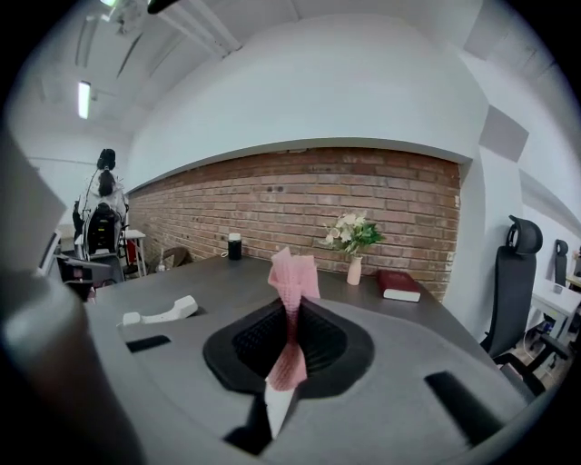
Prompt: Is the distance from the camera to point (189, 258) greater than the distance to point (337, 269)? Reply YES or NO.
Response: YES

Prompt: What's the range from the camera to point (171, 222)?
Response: 1247 mm

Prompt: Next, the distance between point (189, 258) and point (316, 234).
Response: 1195 mm

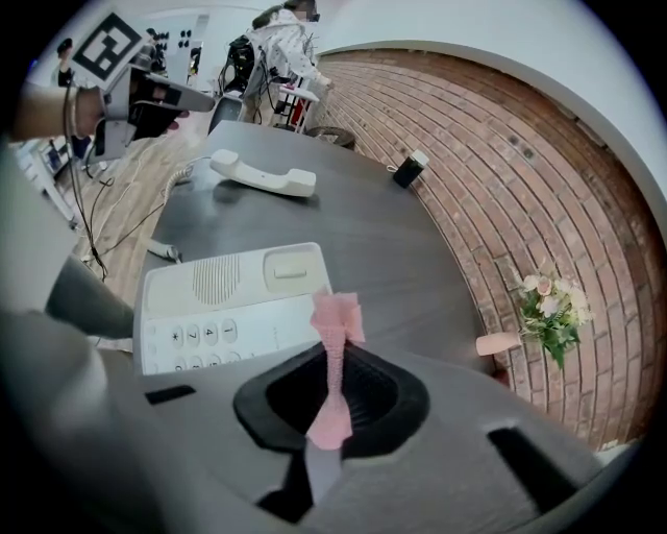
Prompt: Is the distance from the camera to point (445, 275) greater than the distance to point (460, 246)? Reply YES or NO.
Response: NO

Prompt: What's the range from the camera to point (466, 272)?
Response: 477 mm

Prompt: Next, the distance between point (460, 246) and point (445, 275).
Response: 189 mm

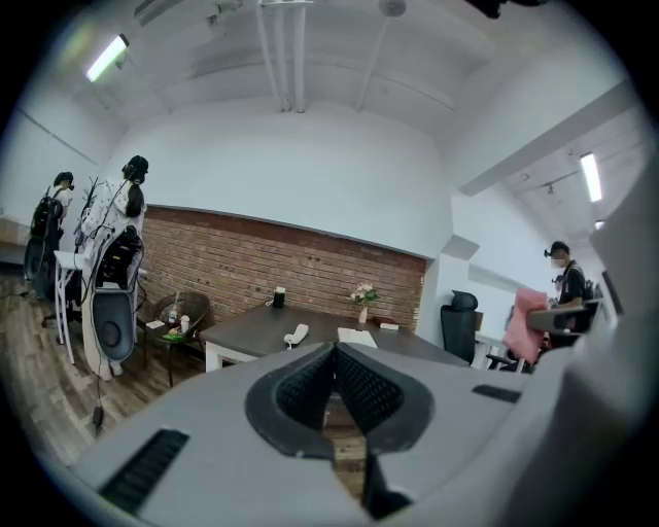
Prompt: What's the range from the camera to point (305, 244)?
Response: 1328 mm

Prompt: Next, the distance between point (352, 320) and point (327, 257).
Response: 568 mm

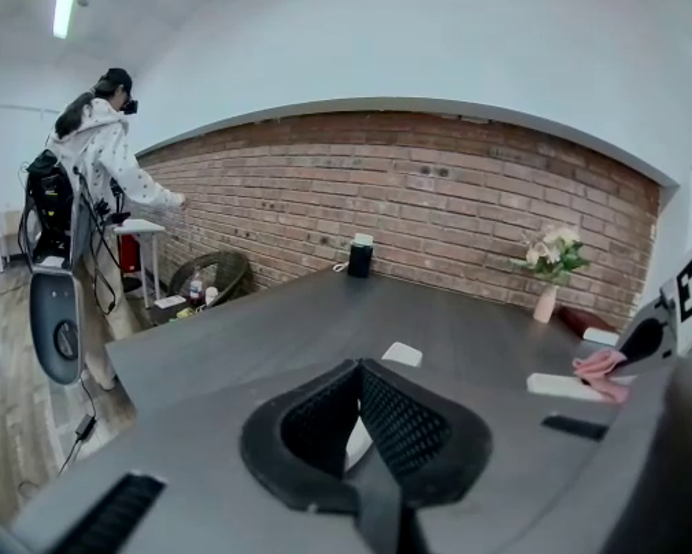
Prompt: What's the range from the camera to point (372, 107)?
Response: 645 mm

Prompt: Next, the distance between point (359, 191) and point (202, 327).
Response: 737 mm

